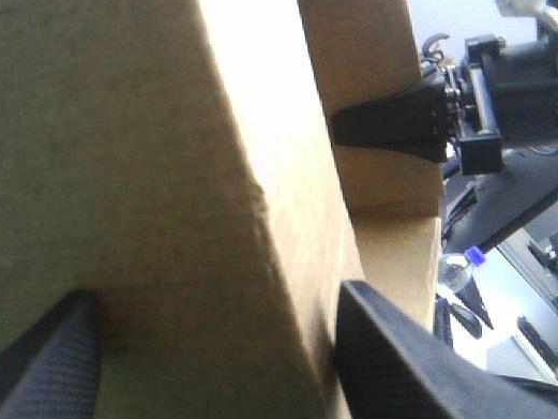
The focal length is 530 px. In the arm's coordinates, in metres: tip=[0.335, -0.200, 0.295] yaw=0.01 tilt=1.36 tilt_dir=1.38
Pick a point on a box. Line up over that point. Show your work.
Box: at (102, 122)
Where the gripper would land: (218, 323)
Offset right in the picture ≈ -0.047 m
Offset up in the picture ≈ 0.011 m
Picture right, in the arm's axes = (cos(yaw), sin(yaw)) = (cos(0.01), sin(0.01)) = (1.000, 0.010)
Picture up, in the arm's axes = (-sin(yaw), cos(yaw)) = (-0.010, 1.000)
Move = offset right × picture right + offset up × picture up = -0.047 × (1.000, 0.010) + 0.011 × (-0.010, 1.000) = (-0.047, 0.011) m
New position = tip + move = (0.335, -0.200) + (-0.047, 0.011) = (0.288, -0.189) m
Length of the move = √((-0.047)² + 0.011²) = 0.048 m
Already lined up (within 0.02 m)? 0.048 ≥ 0.02, so no
